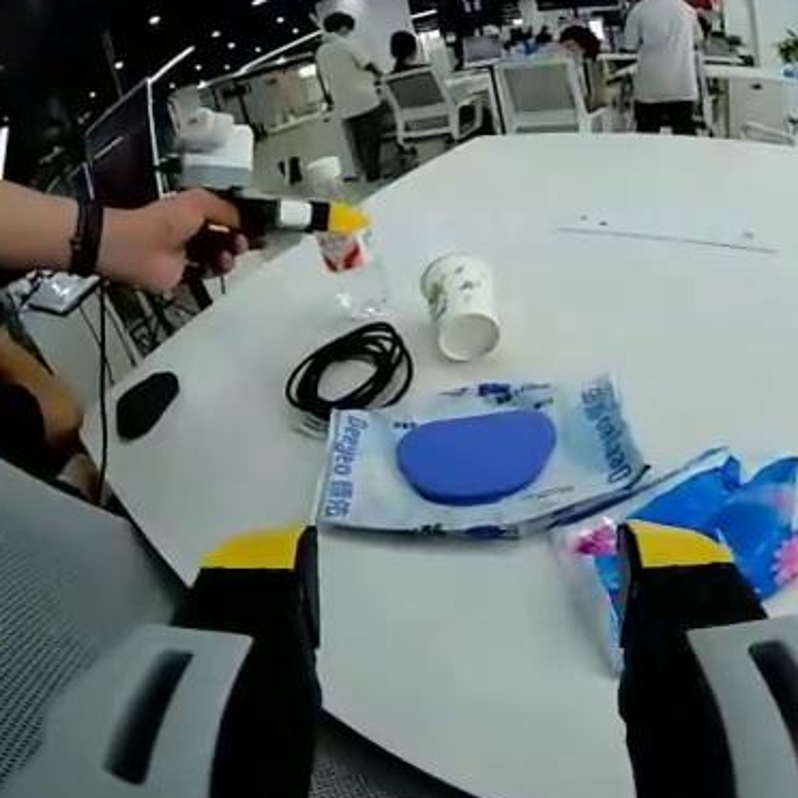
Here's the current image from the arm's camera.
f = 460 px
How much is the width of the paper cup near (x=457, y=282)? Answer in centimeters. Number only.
5.6
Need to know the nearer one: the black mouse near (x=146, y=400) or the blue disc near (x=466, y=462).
blue disc
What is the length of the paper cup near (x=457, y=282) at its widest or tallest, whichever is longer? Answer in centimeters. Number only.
9.2
